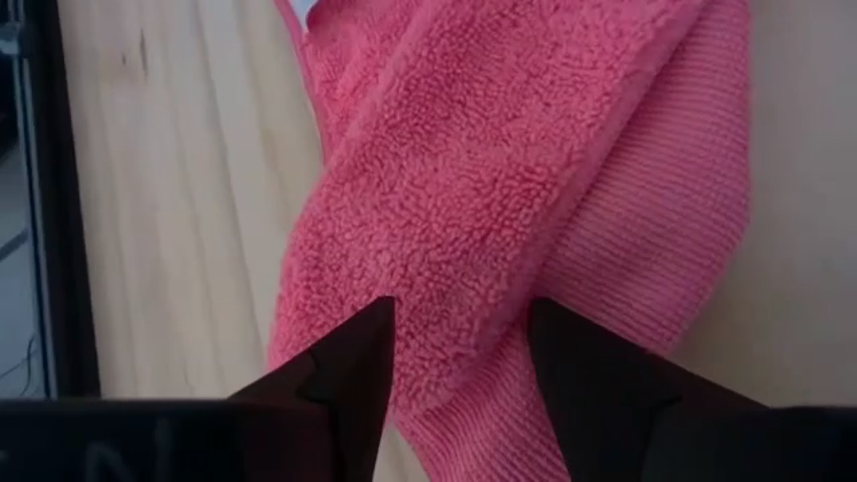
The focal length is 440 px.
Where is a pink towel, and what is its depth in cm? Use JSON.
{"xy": [533, 122], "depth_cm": 11.3}
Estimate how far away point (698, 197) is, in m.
0.10
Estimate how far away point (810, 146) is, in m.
0.10
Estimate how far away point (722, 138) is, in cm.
10.1
